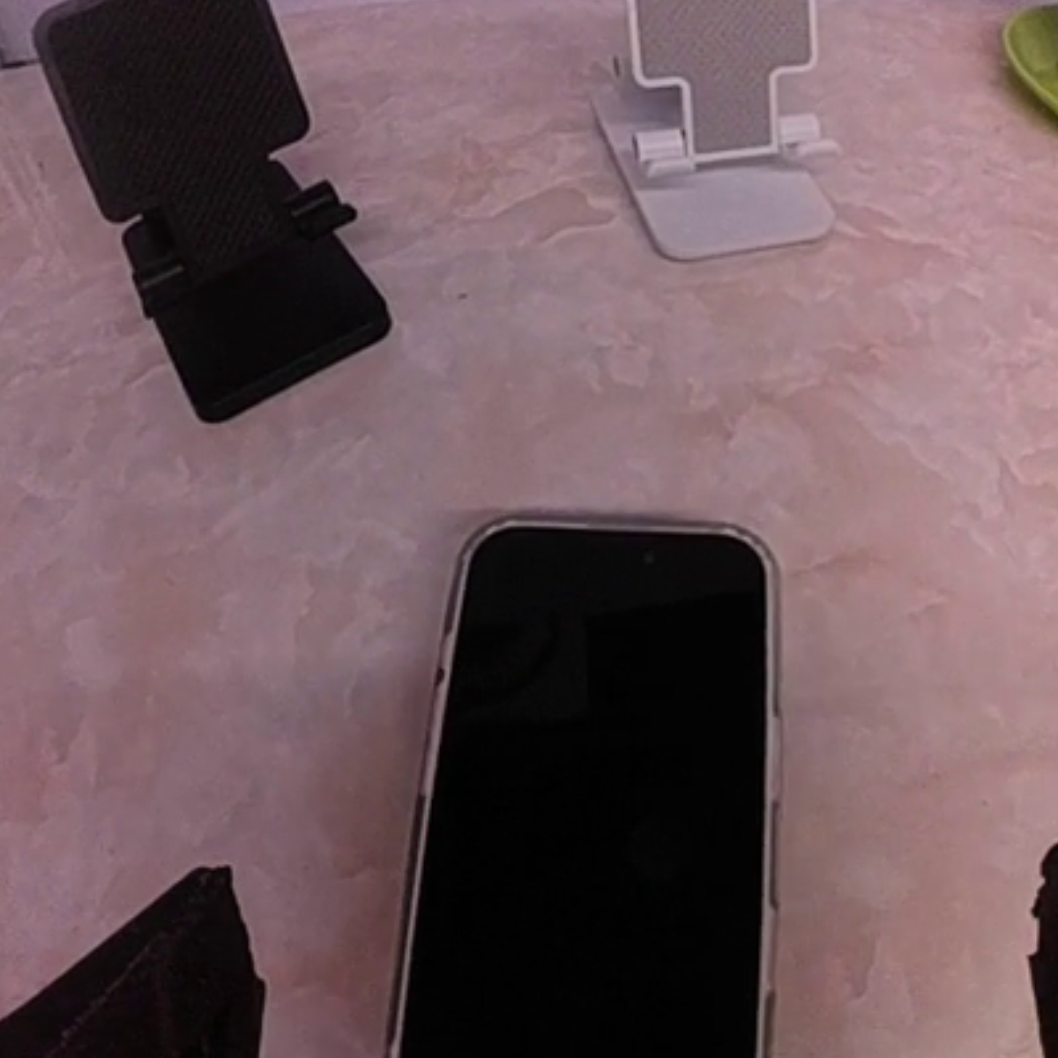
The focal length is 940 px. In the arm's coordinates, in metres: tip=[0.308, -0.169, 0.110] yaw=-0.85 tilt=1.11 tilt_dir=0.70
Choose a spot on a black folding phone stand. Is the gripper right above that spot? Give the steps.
Black folding phone stand: pixel (167, 70)
Where the gripper would land: (626, 995)
Gap right in the picture ≈ -0.128 m
Gap up in the picture ≈ 0.211 m
Picture right, in the arm's axes = (cos(yaw), sin(yaw)) = (cos(-0.85), sin(-0.85)) = (0.660, -0.751)
Picture up, in the arm's axes = (-sin(yaw), cos(yaw)) = (0.751, 0.660)
Move = gap right × picture right + gap up × picture up = -0.128 × (0.660, -0.751) + 0.211 × (0.751, 0.660) = (0.074, 0.235) m
Goal = tip + move = (0.308, -0.169) + (0.074, 0.235) = (0.382, 0.066) m
Distance to move = √(0.074² + 0.235²) = 0.246 m
Lined up (within 0.02 m)? 0.246 ≥ 0.02, so no
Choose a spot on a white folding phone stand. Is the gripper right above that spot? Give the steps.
White folding phone stand: pixel (710, 149)
Where the gripper would land: (626, 995)
Gap right in the picture ≈ 0.031 m
Gap up in the picture ≈ 0.251 m
Picture right, in the arm's axes = (cos(yaw), sin(yaw)) = (cos(-0.85), sin(-0.85)) = (0.660, -0.751)
Picture up, in the arm's axes = (-sin(yaw), cos(yaw)) = (0.751, 0.660)
Move = gap right × picture right + gap up × picture up = 0.031 × (0.660, -0.751) + 0.251 × (0.751, 0.660) = (0.209, 0.142) m
Goal = tip + move = (0.308, -0.169) + (0.209, 0.142) = (0.517, -0.027) m
Distance to move = √(0.209² + 0.142²) = 0.253 m
Lined up (within 0.02 m)? 0.253 ≥ 0.02, so no
